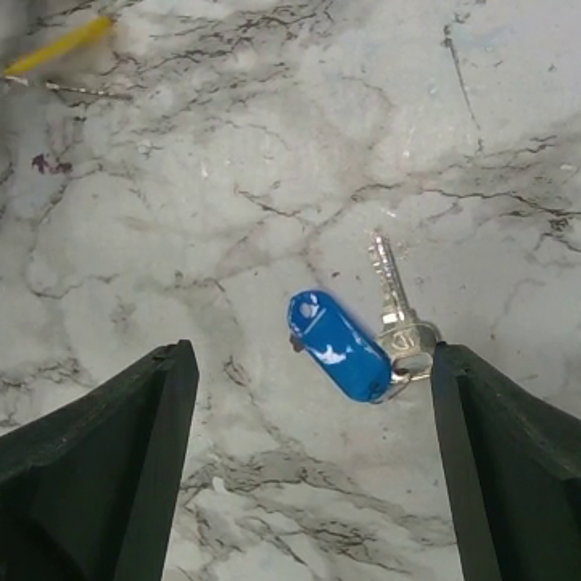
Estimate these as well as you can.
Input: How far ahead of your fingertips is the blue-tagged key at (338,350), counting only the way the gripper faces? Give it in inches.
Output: 1.9 in
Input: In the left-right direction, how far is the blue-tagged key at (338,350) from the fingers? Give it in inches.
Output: 0.3 in right
